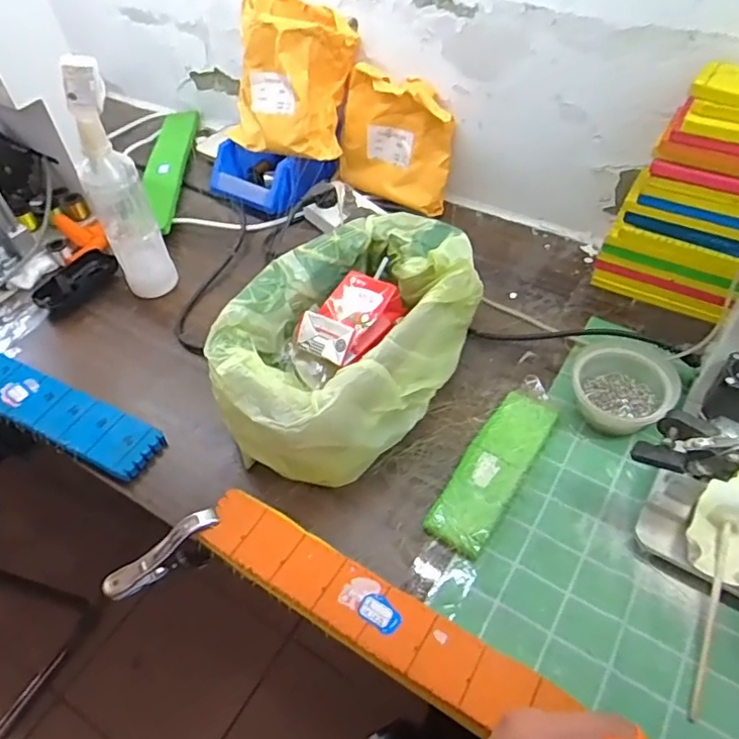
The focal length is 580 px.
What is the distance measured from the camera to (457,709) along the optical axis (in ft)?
1.37

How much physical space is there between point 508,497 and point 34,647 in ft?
3.63

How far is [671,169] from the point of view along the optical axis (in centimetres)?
57.6

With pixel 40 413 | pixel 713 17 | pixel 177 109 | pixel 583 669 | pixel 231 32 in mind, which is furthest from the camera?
pixel 177 109

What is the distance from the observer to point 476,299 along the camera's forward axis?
0.62m

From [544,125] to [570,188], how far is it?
0.09m

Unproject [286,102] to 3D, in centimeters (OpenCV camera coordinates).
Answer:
(-11.2, -35.8, 77.8)

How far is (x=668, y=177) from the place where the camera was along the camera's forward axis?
58.3 centimetres

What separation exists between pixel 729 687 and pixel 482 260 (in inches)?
20.21

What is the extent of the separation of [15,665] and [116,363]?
32.65 inches

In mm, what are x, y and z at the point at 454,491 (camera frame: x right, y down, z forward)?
(79, 113, 540)

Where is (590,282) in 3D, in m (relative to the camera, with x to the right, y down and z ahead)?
(0.271, -0.107, 0.713)

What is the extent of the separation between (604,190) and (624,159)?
0.05 meters

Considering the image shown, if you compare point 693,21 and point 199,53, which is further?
point 199,53

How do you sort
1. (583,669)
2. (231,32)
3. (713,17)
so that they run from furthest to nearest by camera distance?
(231,32)
(713,17)
(583,669)

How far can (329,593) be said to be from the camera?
0.47m

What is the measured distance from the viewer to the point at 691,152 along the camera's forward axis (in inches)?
21.65

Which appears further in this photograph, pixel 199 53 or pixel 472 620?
pixel 199 53

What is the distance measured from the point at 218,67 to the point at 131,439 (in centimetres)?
64.3

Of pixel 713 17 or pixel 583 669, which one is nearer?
pixel 583 669

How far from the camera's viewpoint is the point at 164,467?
59.7 cm

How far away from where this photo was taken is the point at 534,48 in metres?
0.65

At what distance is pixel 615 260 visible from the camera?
677 mm
